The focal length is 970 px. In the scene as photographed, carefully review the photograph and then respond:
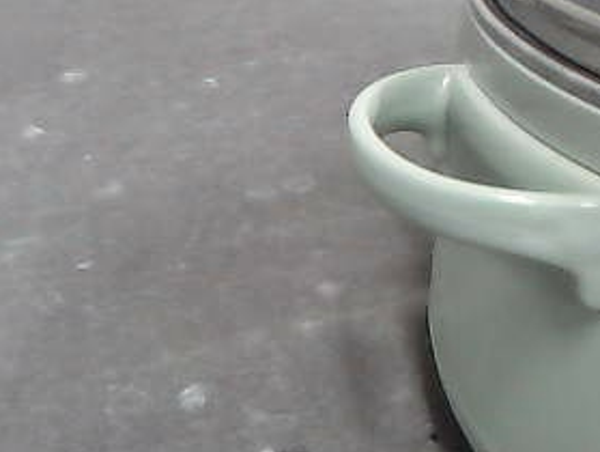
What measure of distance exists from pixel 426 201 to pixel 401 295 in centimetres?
18.0

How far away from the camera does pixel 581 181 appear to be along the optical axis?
0.184 m

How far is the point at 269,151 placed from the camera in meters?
0.470

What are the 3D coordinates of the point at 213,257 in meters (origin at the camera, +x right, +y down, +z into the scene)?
(-0.035, 0.013, 0.391)

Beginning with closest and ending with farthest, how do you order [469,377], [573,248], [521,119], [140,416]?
[573,248], [521,119], [469,377], [140,416]

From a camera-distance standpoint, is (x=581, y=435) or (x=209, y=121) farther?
(x=209, y=121)

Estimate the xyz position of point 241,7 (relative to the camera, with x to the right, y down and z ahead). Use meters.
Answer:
(-0.038, -0.142, 0.649)

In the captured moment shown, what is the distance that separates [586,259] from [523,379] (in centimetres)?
5.3

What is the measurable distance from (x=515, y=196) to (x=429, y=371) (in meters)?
0.156

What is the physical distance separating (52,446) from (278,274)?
0.116 meters

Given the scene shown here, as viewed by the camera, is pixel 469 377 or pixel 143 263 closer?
pixel 469 377

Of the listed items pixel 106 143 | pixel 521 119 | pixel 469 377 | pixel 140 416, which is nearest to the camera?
pixel 521 119

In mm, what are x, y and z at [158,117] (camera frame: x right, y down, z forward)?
(-74, -56, 510)

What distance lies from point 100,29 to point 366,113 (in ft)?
1.471

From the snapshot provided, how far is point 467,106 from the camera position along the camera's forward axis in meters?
0.220

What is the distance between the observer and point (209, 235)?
0.405 m

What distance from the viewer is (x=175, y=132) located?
0.494 m

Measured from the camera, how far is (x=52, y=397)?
320mm

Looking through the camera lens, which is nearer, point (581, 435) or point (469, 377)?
point (581, 435)

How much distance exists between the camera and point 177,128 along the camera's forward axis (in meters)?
0.496

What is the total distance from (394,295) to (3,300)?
148mm

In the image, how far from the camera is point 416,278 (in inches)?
14.58

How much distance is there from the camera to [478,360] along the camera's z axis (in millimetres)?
240
